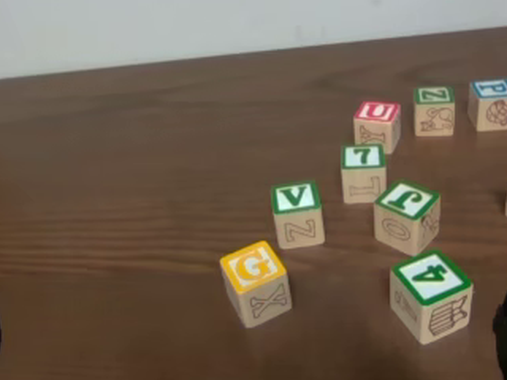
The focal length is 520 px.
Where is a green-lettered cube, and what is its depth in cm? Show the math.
Pixel: (431, 284)
Edges: (415, 258), (449, 333)
Size in pixels = √((449 - 415)² + (333 - 258)²) = 82 px
True size ≈ 4.1 cm
Depth = focal length × true size / size in pixels = 520 × 4.1 / 82 = 26.0 cm
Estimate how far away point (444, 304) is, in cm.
25.3
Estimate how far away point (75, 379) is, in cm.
28.1
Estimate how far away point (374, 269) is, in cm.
31.1
